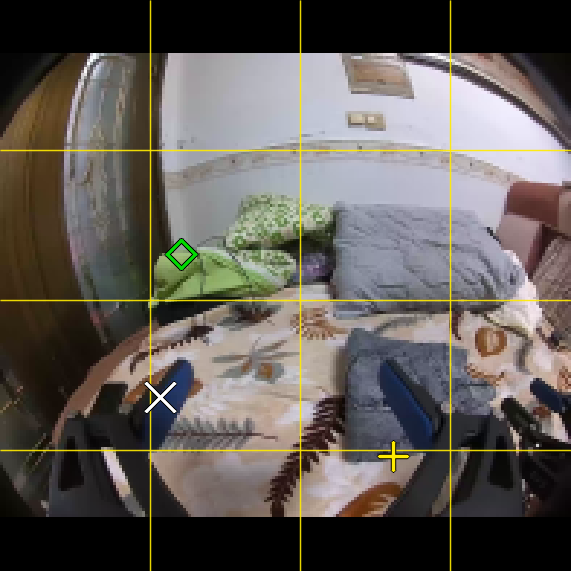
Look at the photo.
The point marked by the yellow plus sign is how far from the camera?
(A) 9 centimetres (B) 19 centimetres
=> B
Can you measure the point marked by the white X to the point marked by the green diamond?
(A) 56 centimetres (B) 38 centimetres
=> A
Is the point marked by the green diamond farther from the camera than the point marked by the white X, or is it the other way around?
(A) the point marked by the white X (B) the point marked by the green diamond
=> B
